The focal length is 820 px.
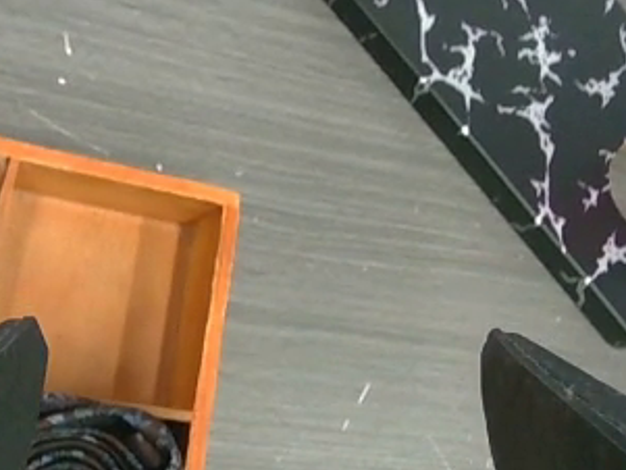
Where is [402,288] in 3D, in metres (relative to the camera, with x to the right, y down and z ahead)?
(0.042, 0.026, 0.393)

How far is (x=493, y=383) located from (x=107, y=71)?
0.27 metres

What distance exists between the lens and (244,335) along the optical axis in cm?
35.8

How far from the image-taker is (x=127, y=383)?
330 millimetres

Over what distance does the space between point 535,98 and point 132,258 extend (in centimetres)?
22.2

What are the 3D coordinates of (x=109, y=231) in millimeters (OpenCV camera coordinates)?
(-86, -1, 339)

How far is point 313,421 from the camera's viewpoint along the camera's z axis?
1.189 ft

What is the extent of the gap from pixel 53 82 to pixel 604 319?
29.4 cm

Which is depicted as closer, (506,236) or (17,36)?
(17,36)

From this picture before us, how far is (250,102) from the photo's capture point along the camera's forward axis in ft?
1.25

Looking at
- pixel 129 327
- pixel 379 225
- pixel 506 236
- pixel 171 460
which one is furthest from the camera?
pixel 506 236

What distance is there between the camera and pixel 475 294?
40.9cm

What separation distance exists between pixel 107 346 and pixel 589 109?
0.28 meters

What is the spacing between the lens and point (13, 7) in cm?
34.5

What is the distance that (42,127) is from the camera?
340mm

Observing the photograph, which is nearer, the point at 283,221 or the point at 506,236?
the point at 283,221

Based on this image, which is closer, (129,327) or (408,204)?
(129,327)

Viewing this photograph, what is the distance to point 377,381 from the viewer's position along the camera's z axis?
0.38m

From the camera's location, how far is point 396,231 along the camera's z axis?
0.40 meters

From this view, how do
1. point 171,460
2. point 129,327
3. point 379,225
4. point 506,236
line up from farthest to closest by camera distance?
point 506,236, point 379,225, point 129,327, point 171,460

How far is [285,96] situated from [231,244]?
0.10 meters

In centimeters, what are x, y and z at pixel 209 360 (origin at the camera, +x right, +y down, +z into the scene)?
(-3.9, 4.7, 30.1)

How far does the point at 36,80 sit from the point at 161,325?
118mm
